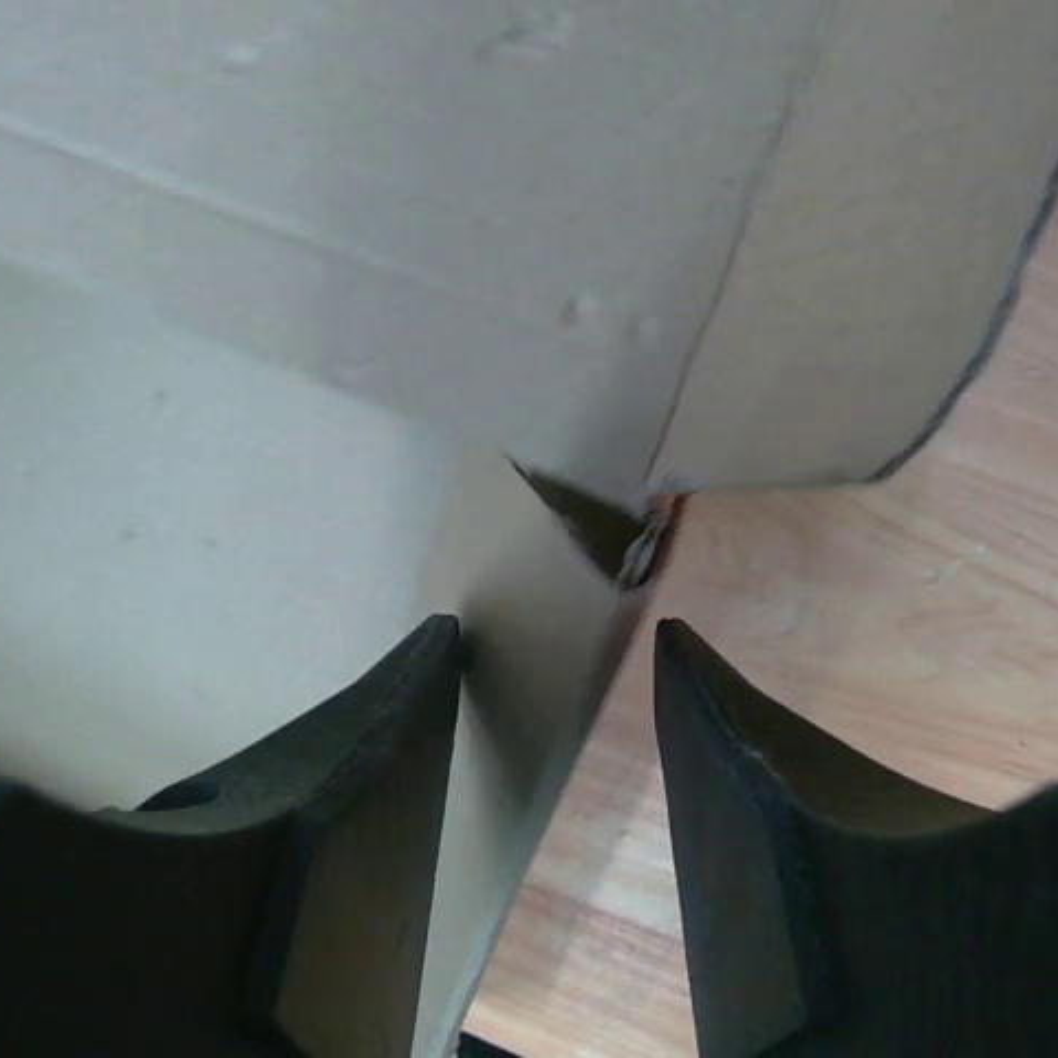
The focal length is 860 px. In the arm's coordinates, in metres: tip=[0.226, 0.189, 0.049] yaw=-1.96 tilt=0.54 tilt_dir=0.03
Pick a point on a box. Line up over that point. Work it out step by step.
Box: at (239, 285)
Spot straight below the gripper: (525, 636)
Gap right in the image ≈ -0.032 m
Gap up in the image ≈ 0.060 m
Image right, in the arm's axes = (cos(yaw), sin(yaw)) = (cos(-1.96), sin(-1.96)) = (-0.379, -0.925)
Image up, in the arm's axes = (-sin(yaw), cos(yaw)) = (0.925, -0.379)
Move = gap right * image right + gap up * image up = -0.032 * (-0.379, -0.925) + 0.060 * (0.925, -0.379) = (0.068, 0.007) m
Target = tip + move = (0.226, 0.189) + (0.068, 0.007) = (0.294, 0.196) m
Length of the move = sqrt(0.068^2 + 0.007^2) = 0.068 m
Lined up already (within 0.02 m)? 0.068 >= 0.02, so no
